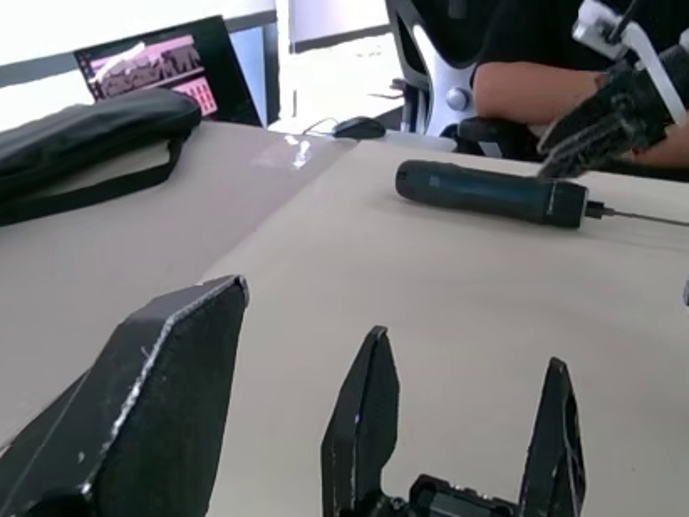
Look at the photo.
Of point x=202, y=123 and point x=141, y=396, the one with the larger depth is point x=202, y=123.
Of point x=455, y=492 and point x=372, y=192, the one with the larger depth is point x=372, y=192.
Of point x=202, y=467 and point x=545, y=467, the one with the larger depth is point x=545, y=467.
The distance between the lens and point x=79, y=42 is 105.2 centimeters.
